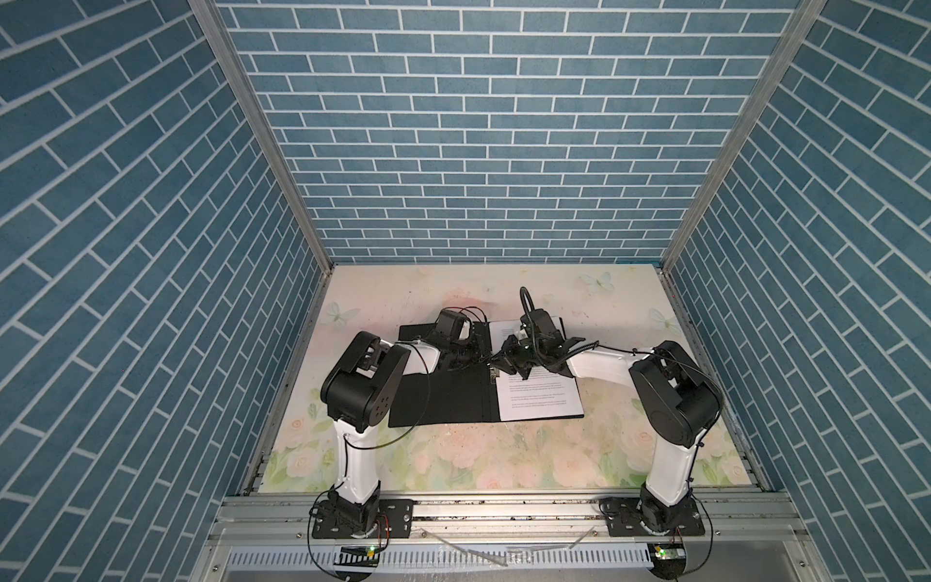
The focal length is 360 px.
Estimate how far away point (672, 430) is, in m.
0.51
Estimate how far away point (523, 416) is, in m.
0.90
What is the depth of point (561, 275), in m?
1.23
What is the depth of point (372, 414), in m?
0.53
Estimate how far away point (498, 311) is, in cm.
111.1
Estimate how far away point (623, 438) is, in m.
0.87
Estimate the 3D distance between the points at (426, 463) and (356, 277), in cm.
67.0
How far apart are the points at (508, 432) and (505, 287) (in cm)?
47.4
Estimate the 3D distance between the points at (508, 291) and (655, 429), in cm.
68.4
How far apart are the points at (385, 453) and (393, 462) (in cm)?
3.0
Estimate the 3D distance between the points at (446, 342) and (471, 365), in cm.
13.5
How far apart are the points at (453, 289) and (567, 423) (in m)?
0.54
